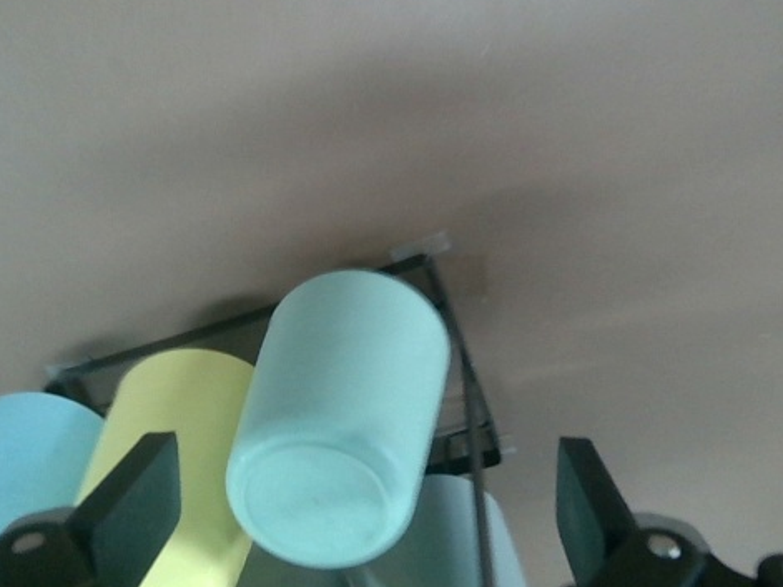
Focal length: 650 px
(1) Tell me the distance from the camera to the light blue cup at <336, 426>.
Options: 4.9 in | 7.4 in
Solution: 7.4 in
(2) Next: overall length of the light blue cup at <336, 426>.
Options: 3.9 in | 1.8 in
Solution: 3.9 in
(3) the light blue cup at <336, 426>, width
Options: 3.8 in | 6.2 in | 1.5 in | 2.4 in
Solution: 2.4 in
